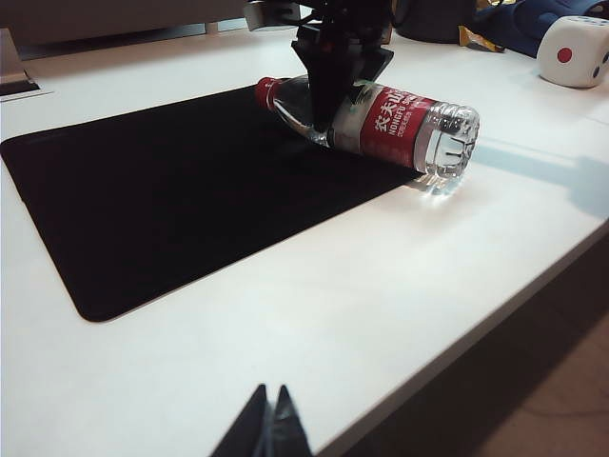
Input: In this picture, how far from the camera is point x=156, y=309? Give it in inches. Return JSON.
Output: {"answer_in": 10.4}
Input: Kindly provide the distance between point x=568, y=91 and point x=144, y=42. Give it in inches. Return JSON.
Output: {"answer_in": 26.0}
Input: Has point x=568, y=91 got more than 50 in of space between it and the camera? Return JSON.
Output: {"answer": false}
